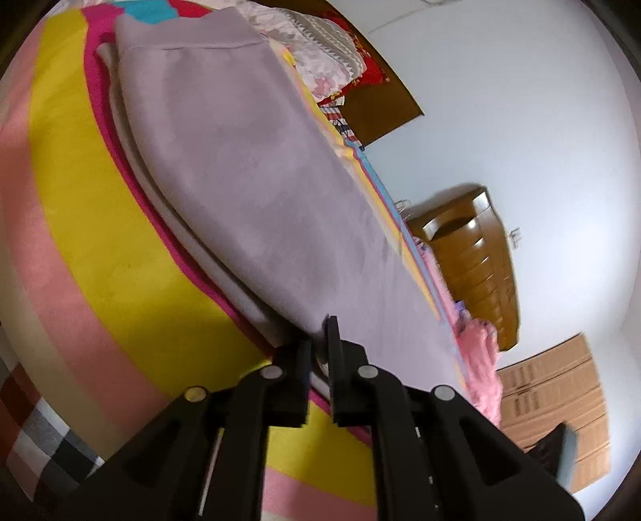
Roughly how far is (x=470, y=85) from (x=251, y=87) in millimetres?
1662

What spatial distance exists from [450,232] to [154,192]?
169.2cm

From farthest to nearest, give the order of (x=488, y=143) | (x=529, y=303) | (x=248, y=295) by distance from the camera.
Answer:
1. (x=529, y=303)
2. (x=488, y=143)
3. (x=248, y=295)

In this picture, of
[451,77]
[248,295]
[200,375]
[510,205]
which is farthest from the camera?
[510,205]

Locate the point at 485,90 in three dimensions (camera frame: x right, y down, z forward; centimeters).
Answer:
(106.2, -110.2, 101.6)

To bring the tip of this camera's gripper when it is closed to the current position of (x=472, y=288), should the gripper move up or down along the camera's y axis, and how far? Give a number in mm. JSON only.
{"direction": "down", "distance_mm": 157}

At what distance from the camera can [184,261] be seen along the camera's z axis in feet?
0.311

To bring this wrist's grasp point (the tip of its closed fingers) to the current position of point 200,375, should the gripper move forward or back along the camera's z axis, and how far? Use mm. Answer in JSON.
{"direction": "back", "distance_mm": 47}

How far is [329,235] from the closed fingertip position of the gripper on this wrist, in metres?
0.068

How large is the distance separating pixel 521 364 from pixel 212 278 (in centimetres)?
357.9

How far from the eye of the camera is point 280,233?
13.0 cm

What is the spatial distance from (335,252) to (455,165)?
5.363 ft

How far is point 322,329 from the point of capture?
0.116m

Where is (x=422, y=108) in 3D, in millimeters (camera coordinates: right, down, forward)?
(648, -969, 1232)

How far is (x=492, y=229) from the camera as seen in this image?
4.741 feet

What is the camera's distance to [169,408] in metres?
0.055

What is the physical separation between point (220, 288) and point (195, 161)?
0.062 m

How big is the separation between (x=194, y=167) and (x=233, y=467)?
11.6cm

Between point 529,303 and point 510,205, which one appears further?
point 529,303

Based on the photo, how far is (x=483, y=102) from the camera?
106.8 cm

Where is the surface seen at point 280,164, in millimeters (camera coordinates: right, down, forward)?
(-25, -65, 153)

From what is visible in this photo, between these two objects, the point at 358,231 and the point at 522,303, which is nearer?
the point at 358,231

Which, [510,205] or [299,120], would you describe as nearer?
[299,120]

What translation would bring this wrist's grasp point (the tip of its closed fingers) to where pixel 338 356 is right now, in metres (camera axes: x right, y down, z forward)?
(0.007, 0.000, -0.042)

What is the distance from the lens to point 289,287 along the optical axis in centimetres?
11.7

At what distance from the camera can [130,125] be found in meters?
0.079

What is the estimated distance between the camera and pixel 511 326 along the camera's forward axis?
1831 millimetres
